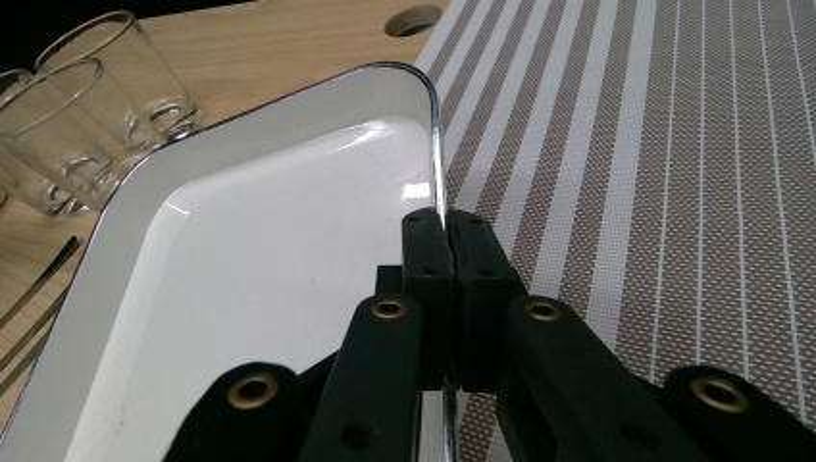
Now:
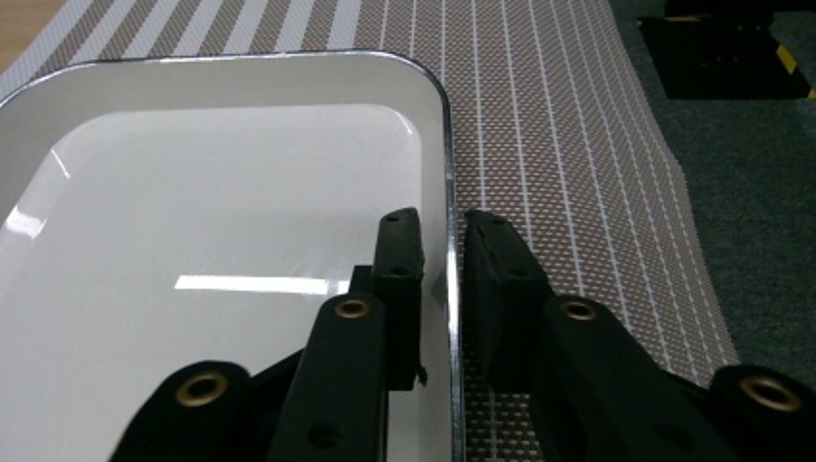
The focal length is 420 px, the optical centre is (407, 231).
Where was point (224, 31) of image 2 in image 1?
[515, 138]
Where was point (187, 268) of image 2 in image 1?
hidden
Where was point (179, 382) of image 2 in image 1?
on the gripper
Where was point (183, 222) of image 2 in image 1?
hidden
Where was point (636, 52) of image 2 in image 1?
out of view
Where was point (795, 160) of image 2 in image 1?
out of view
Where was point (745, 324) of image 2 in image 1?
out of view
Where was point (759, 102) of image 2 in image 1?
out of view
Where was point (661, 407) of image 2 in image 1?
on the gripper
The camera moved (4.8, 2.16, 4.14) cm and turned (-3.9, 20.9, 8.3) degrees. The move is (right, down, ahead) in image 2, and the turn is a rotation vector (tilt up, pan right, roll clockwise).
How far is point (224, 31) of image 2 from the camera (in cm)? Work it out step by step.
Same point in image 1: (515, 138)
Lens distortion: small
With the camera's turn undone = (515, 138) rotated by (3.9, -20.9, -8.3) degrees = (344, 106)
Parallax in x = 344 − 224 = 120 px
Pixels from centre = 344 − 407 = -63 px
Depth = (focal length × move right − pixels from centre × move ahead) / parallax = (420 × 4.8 − (-63) × 4.14) / 120 = (2016 − (-260.82)) / 120 = 2276.82 / 120 = 19.0 cm
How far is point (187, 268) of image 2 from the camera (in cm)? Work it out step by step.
Same point in image 1: hidden, so can't triangulate
Depth by eye ≈ 12.6 cm
